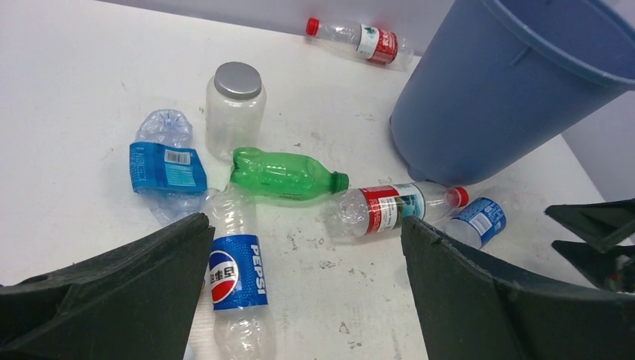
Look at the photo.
**What lateral offset separates the green bottle seen at (283, 175) from the gripper's fingertips (centimeters)? Round it. Return JSON. Count right as positive.**
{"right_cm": -4}

**Would the hand remain short of the green bottle seen at (283, 175) following a 10 cm forward move along its axis? Return JSON.**
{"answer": true}

